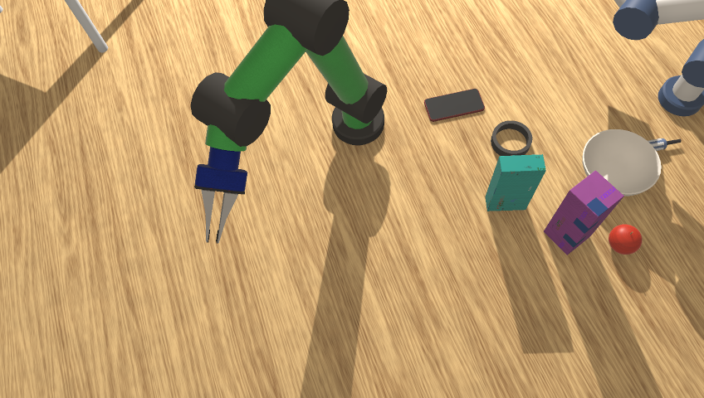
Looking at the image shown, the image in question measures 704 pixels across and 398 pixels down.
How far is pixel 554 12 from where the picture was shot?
1.547 metres

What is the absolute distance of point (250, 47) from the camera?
1.551 m

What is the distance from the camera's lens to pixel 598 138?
1319mm

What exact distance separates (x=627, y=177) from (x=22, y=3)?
1.723m

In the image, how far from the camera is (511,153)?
4.379 ft

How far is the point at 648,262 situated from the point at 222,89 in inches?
37.50

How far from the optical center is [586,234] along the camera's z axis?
3.821 feet

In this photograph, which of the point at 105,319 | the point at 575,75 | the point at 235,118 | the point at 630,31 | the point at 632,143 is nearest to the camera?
the point at 235,118

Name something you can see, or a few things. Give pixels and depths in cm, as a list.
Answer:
- screwdriver [662, 143]: 132.1 cm
- box [582, 211]: 109.4 cm

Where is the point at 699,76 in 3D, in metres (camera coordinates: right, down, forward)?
(0.773, -0.272, 1.268)

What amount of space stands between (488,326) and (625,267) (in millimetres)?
328

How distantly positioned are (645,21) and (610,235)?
0.439m

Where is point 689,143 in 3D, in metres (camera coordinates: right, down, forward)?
(0.798, -0.130, 1.348)

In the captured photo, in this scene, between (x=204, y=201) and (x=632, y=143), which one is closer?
(x=204, y=201)

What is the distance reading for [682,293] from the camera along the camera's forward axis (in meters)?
1.193

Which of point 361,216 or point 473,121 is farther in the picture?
point 473,121

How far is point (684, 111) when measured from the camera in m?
1.361

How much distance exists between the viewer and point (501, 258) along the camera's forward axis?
4.093 feet
